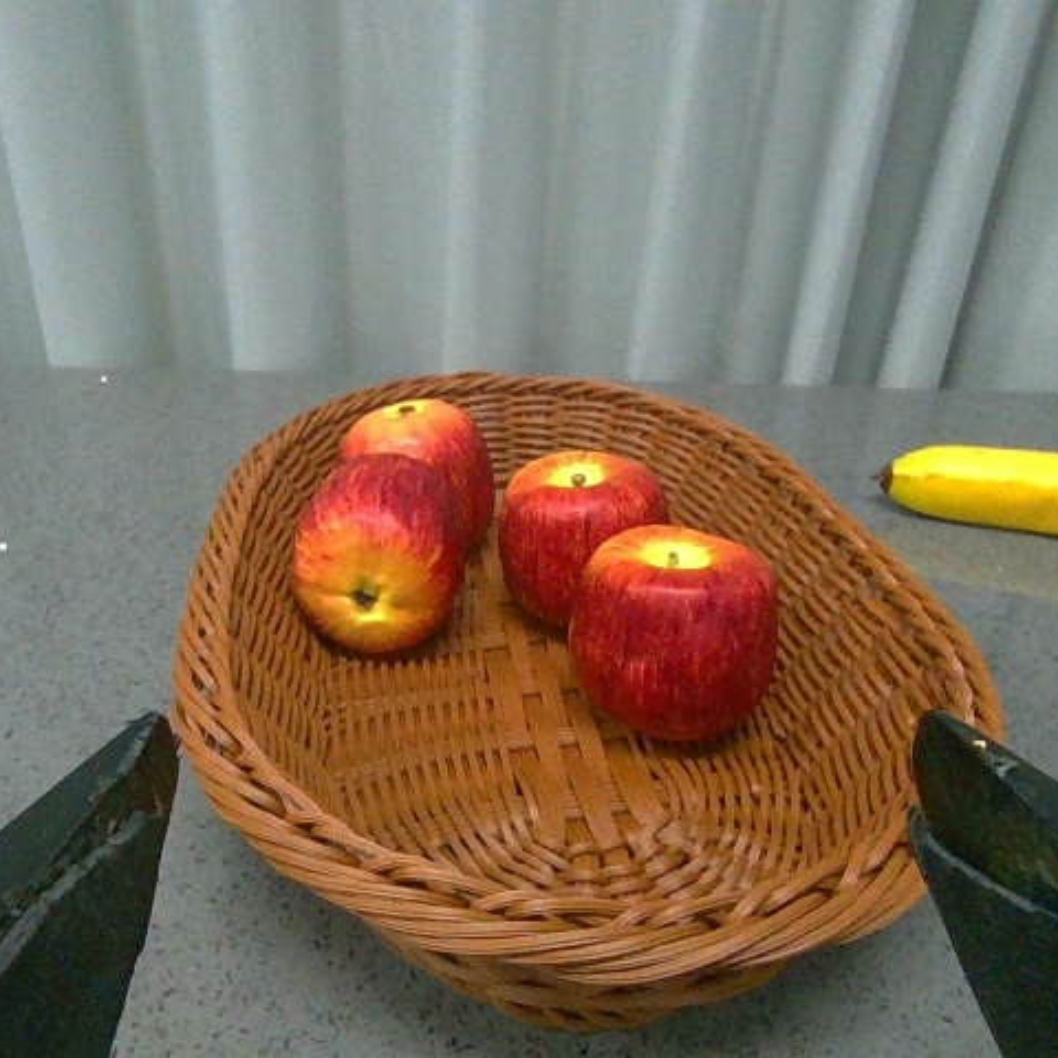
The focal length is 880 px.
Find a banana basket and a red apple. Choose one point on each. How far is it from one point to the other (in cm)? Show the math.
Banana basket: pixel (591, 876), depth ≈ 25.6 cm
Red apple: pixel (675, 627), depth ≈ 27.2 cm
Offset across the image ≈ 7.7 cm
Depth offset = 27.2 − 25.6 = 1.6 cm
Distance = √(offset across the image² + depth offset²) = √(7.7² + 1.6²) = 7.9 cm
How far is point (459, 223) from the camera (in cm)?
62.4
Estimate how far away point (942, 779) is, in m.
0.092
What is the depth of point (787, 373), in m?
0.682
